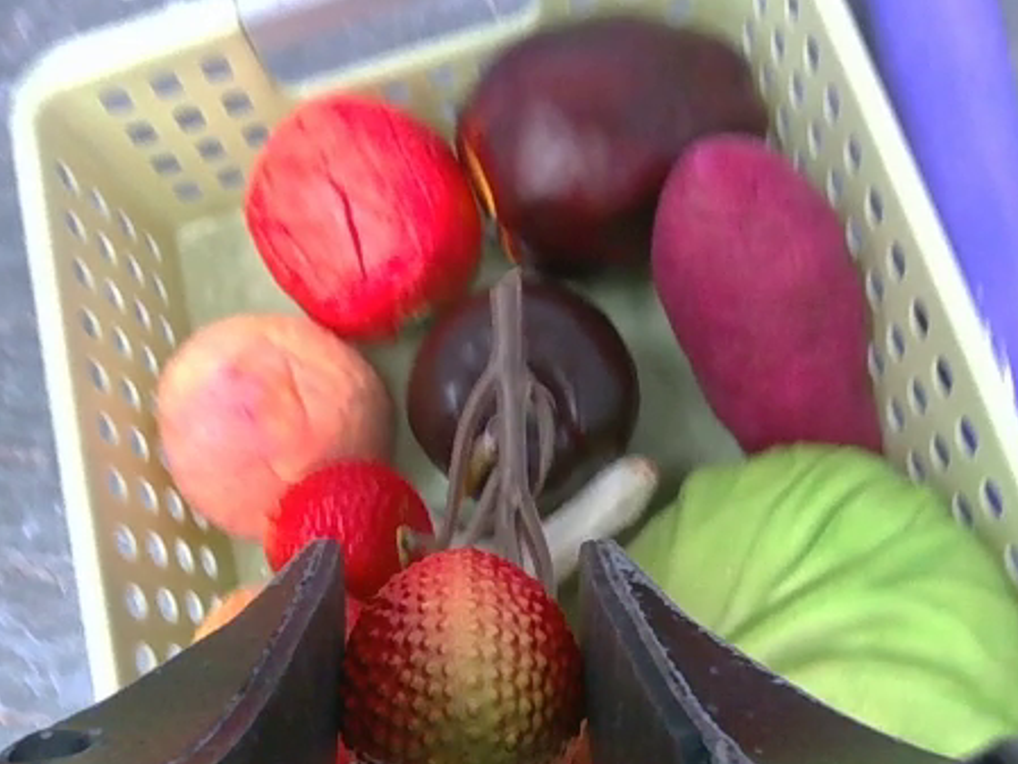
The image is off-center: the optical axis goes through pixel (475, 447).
Can you work out the 3D position of the purple sweet potato relative to the camera? Please use x right, y down, z forward and give the numbers in inches.
(2.6, -1.5, 8.9)
What is the position of the peach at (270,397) expressed in the camera frame? Axes: x right, y down, z forward. Answer in inches.
(-2.0, -0.5, 9.7)
